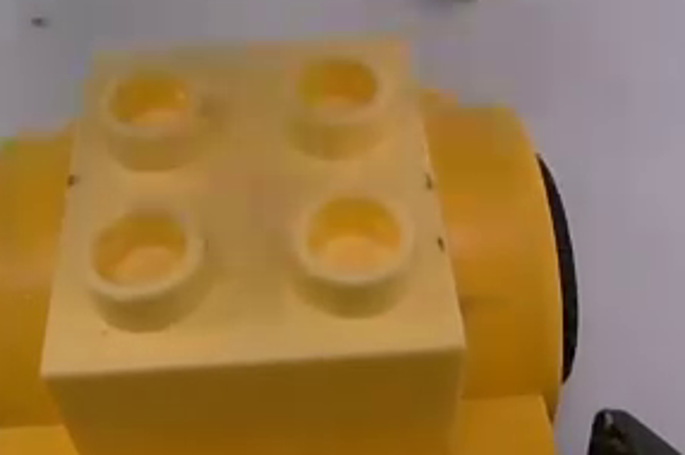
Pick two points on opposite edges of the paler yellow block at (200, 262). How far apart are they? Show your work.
Physical size ≈ 3.1 cm
Opposite edges: (56, 272), (446, 247)
Size in the image = √((446 − 56)² + (272 − 247)²) = 391 px
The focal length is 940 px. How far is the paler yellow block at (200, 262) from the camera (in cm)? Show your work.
Depth = focal length × physical size / size in the image = 940 × 3.1 / 391 = 7.5 cm
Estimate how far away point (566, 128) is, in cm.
13.5
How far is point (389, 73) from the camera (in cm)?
8.6
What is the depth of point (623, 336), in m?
0.112
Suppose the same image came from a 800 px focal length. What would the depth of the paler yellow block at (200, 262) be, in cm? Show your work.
Depth = focal length × physical size / size in the image = 800 × 3.1 / 391 = 6.3 cm
